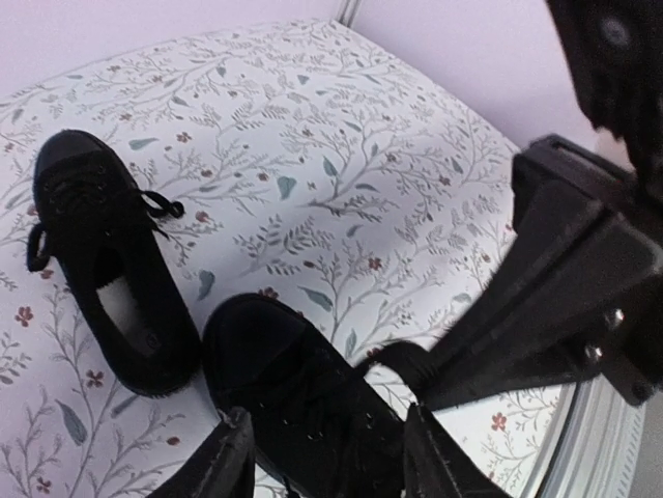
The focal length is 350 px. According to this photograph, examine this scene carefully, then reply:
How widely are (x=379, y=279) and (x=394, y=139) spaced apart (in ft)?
0.727

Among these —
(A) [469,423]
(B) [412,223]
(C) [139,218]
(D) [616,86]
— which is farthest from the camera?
(B) [412,223]

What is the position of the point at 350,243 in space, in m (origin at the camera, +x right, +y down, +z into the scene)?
(0.020, -0.001, 0.324)

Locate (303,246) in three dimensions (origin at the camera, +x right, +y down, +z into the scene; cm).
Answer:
(-2.2, 0.2, 30.7)

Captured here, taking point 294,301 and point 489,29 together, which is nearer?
point 294,301

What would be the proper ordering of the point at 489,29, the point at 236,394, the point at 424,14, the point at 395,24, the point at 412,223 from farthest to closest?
the point at 395,24 > the point at 424,14 > the point at 489,29 > the point at 412,223 > the point at 236,394

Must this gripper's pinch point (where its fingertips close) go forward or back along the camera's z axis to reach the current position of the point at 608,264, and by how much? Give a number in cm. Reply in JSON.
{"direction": "back", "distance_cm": 1.9}

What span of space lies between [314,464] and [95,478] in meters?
0.142

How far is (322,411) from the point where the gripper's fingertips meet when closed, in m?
0.101

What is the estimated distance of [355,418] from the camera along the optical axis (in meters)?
0.190

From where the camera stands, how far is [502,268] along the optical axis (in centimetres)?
9.5

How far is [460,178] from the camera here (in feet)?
1.450

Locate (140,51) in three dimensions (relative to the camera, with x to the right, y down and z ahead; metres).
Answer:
(-0.281, -0.287, 0.423)

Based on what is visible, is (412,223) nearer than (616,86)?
No

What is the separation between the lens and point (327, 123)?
42.4cm

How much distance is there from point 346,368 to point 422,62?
66.3 centimetres

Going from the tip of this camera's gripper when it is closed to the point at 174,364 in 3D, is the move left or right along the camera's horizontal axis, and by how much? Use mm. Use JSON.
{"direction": "left", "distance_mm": 89}

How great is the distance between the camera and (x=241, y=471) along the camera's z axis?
81 mm

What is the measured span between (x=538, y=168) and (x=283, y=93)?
394mm

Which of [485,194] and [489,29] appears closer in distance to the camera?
[485,194]

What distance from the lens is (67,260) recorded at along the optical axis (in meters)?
0.185

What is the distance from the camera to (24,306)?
0.198m

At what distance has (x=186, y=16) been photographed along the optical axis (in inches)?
17.53

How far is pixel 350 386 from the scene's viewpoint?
0.200 metres

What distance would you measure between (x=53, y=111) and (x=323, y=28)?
531 millimetres

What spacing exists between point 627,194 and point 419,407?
96 mm

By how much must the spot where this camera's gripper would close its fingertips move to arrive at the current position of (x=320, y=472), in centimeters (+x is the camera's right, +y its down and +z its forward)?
(-0.5, 7.9, 8.1)
